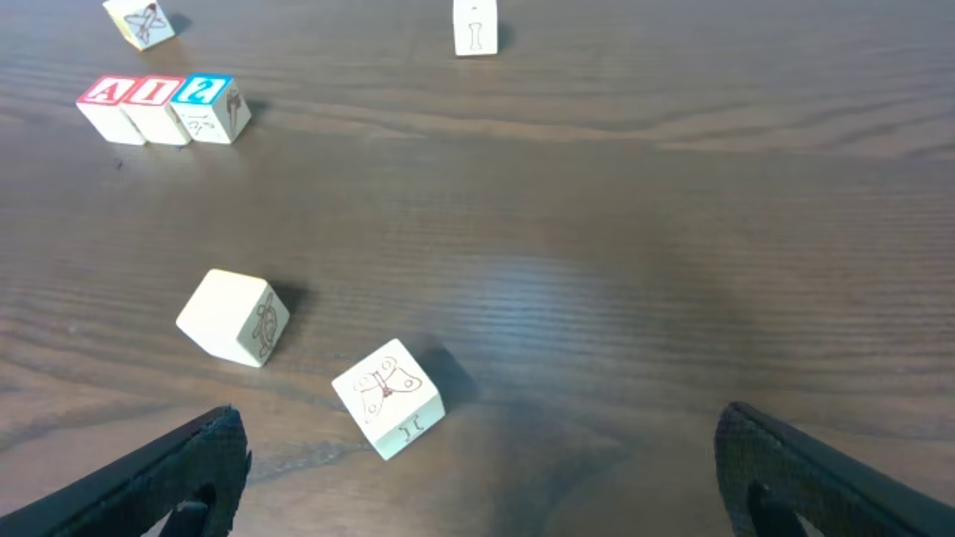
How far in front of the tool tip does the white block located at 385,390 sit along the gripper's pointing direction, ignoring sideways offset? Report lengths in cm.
7.3
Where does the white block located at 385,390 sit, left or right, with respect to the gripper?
left
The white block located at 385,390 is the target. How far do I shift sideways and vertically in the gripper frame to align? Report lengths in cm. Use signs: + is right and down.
[-3.3, 4.6]
